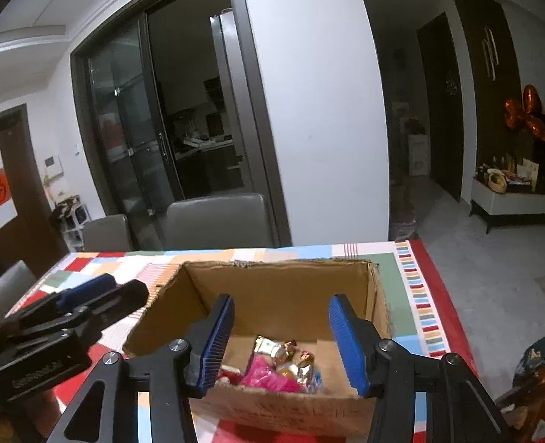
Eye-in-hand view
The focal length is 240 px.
The range from the camera to the pink packet seen at column 265, row 377 is 0.25m.
The picture puts the spot at pixel column 190, row 68 at a depth of 2.97m.
The spot at pixel column 424, row 214 lies at roughly 1.96m from the camera.
